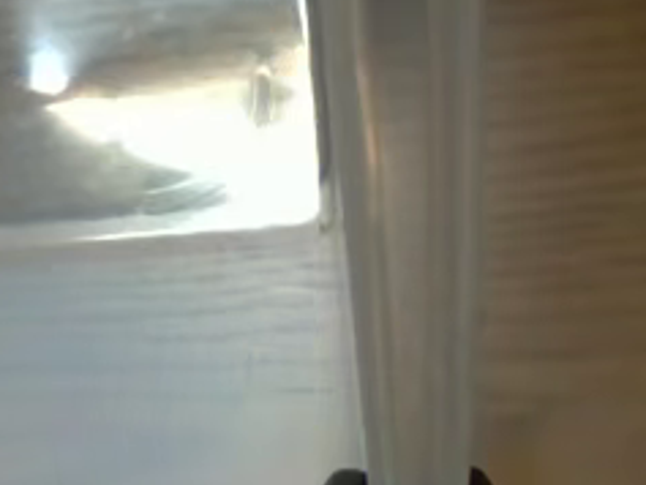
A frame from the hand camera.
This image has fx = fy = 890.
camera range gap the point at (42, 344) over the point at (241, 50) ... 4.7 centimeters.
camera range gap the point at (28, 249) over the point at (254, 55) ... 2.9 centimeters.
the point at (571, 260) distance from lens ... 18.1 centimeters.
the point at (151, 230) depth value ... 17.8 centimeters.
camera range to the point at (34, 96) ... 15.9 centimeters.
